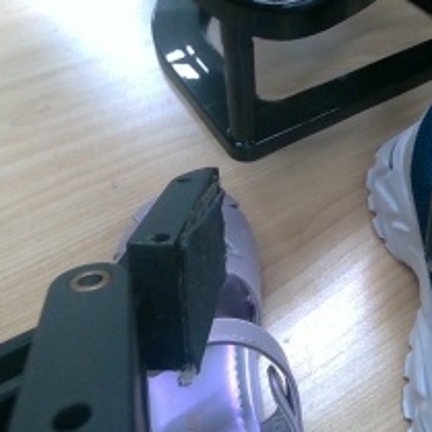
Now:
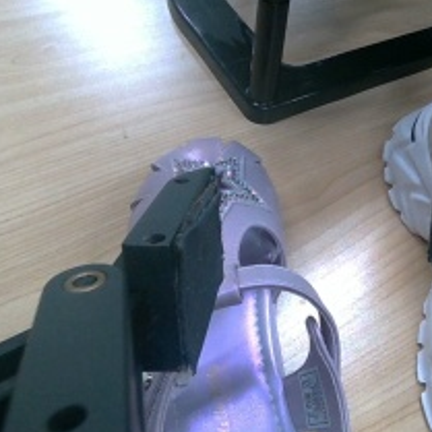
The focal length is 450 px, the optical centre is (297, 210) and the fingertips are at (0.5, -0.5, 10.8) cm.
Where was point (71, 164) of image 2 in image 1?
[64, 218]
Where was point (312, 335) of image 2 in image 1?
[276, 392]
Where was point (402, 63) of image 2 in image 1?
[386, 85]
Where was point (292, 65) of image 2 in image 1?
[275, 99]
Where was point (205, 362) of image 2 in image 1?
[185, 410]
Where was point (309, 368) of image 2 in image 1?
[280, 416]
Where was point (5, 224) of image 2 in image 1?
[3, 282]
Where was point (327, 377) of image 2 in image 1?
[289, 431]
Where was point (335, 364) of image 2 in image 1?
[297, 420]
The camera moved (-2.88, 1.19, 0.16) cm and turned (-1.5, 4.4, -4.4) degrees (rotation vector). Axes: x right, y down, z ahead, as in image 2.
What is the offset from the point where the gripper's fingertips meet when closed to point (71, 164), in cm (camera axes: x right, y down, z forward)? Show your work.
Match in image 1: (64, 218)
Lens distortion: small
With the camera's turn undone = (64, 218) rotated by (1.5, -4.4, 4.4) degrees = (19, 186)
Disparity in x = 19 - 71 = -52 px
Pixels from centre = 19 - 297 = -278 px
Depth = (focal length · move right - pixels from centre · move ahead) / disparity = (450 · (-2.88) - (-278) · 0.16) / (-52) = (-1296 - (-44.48)) / (-52) = -1251.52 / (-52) = 24.1 cm
Right of the camera = (x - centre x) · depth / focal length = (71 - 297) · 24.1 / 450 = -12.1 cm
Down from the camera = (y - centre y) · depth / focal length = (164 - 210) · 24.1 / 450 = -2.5 cm
From the fingertips = (right, down, depth) - fingertips = (-12.1, -2.5, 24.1) - (0.5, -0.5, 10.8) = (-12.6, -2.0, 13.3) cm
Would the fingertips close on that exact spot? no
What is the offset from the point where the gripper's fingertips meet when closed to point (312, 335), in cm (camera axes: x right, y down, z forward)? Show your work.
Match in image 1: (276, 392)
Lens distortion: small
With the camera's turn undone = (276, 392) rotated by (1.5, -4.4, 4.4) degrees = (228, 376)
Disparity in x = 228 - 312 = -84 px
Pixels from centre = 228 - 297 = -69 px
Depth = (focal length · move right - pixels from centre · move ahead) / disparity = (450 · (-2.88) - (-69) · 0.16) / (-84) = (-1296 - (-11.04)) / (-84) = -1284.96 / (-84) = 15.3 cm
Right of the camera = (x - centre x) · depth / focal length = (312 - 297) · 15.3 / 450 = 0.5 cm
Down from the camera = (y - centre y) · depth / focal length = (335 - 210) · 15.3 / 450 = 4.2 cm
From the fingertips = (right, down, depth) - fingertips = (0.5, 4.2, 15.3) - (0.5, -0.5, 10.8) = (0.0, 4.7, 4.5) cm
Would the fingertips close on that exact spot? no
